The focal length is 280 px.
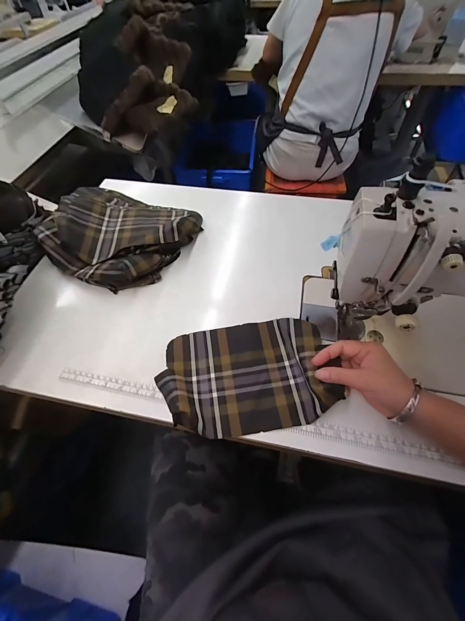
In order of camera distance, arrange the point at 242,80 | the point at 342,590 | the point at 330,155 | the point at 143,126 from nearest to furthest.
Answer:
1. the point at 342,590
2. the point at 143,126
3. the point at 330,155
4. the point at 242,80

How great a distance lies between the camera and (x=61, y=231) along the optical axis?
0.516m

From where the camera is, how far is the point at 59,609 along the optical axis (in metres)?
0.497

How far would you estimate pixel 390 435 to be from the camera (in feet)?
1.187

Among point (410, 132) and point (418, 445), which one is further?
point (410, 132)

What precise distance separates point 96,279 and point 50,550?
1.909 ft

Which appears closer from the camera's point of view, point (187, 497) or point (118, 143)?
point (187, 497)

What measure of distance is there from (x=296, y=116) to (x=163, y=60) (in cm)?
48.4

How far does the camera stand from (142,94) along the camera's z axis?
87.0cm

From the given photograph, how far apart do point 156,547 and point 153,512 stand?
4.6cm

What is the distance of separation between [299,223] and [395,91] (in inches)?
37.33

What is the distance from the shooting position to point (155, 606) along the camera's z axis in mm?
418

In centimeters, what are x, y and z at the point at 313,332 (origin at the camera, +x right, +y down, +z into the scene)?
(11.9, 3.2, 41.3)

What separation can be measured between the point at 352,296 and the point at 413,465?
0.717 ft

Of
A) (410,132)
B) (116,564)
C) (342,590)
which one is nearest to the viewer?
(342,590)

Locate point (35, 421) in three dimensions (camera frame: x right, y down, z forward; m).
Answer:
(-0.604, 0.339, 0.853)

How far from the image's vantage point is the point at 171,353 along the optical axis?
430 mm

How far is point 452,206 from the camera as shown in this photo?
0.851ft

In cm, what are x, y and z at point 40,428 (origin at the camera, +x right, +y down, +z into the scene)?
(-59.3, 36.3, 86.0)

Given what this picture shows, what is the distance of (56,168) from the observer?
118.2 centimetres

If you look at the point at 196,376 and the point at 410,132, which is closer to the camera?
the point at 196,376

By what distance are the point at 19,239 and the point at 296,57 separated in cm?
91.0

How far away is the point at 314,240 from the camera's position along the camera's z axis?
1.802 feet
